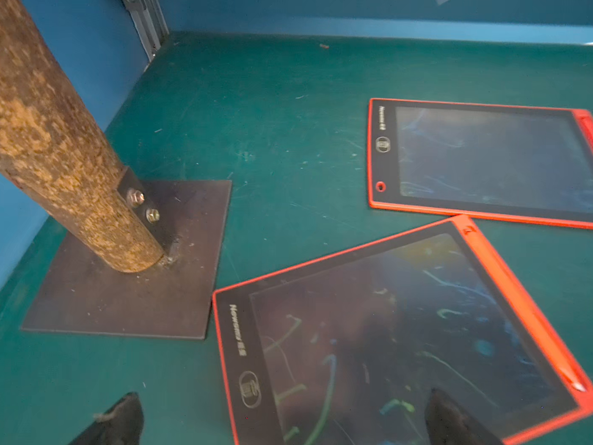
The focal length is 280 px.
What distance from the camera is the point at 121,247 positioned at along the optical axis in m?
0.197

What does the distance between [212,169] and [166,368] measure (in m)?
0.171

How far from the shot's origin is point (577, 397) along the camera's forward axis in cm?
17.7

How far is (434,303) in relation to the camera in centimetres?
20.7

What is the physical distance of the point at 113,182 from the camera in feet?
0.560

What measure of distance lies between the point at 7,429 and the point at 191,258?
15.2cm

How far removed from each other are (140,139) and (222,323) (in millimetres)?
220

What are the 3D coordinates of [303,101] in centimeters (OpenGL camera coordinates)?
(0.7, 12.8, -33.5)

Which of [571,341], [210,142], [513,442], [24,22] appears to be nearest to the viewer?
[24,22]

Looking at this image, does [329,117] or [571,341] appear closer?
[571,341]

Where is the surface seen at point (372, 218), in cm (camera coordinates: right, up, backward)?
(6.5, 0.2, -24.8)

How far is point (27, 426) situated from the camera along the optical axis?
0.170 meters

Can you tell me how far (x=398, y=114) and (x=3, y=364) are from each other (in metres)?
0.398

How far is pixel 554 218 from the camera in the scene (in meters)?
0.244

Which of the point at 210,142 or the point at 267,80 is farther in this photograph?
the point at 267,80

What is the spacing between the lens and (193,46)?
1.342 ft

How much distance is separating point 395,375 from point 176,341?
150 mm

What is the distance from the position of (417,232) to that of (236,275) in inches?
5.94

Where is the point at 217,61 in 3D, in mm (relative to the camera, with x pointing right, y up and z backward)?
(-107, 201, -387)

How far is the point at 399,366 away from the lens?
0.185 metres

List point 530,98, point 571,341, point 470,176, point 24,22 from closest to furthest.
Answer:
point 24,22
point 571,341
point 470,176
point 530,98

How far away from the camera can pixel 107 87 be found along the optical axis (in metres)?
0.357

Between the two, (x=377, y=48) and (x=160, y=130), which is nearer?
(x=160, y=130)
